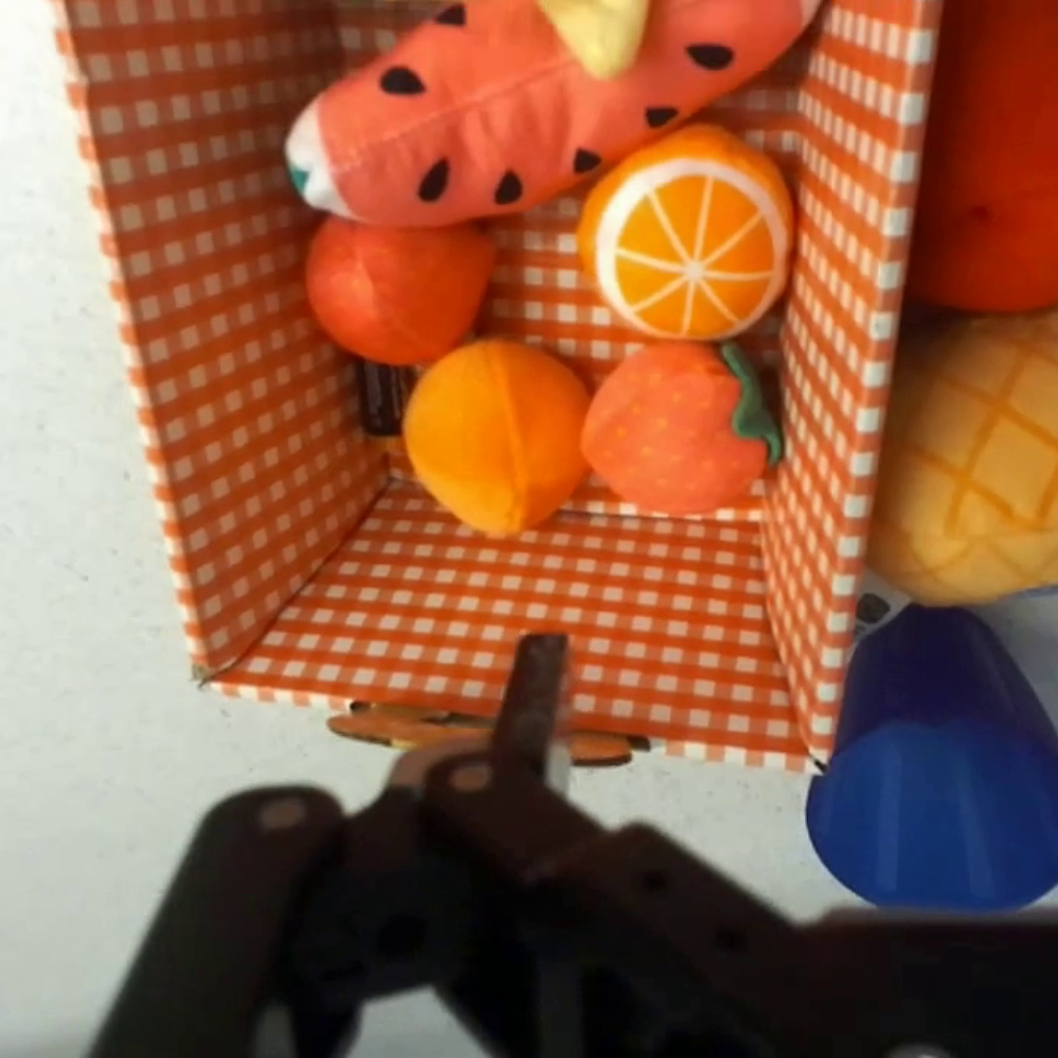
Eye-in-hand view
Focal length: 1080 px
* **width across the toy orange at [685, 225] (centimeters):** 5
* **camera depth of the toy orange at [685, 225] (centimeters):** 27
